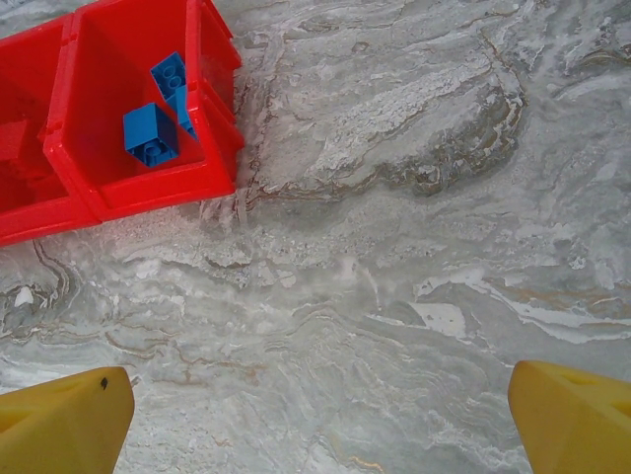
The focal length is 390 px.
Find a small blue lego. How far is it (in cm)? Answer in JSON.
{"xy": [150, 128], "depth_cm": 31.9}
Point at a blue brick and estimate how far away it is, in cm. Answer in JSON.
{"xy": [170, 73], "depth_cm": 34.7}
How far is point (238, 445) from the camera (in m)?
0.26
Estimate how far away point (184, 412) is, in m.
0.27
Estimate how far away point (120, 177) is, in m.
0.33
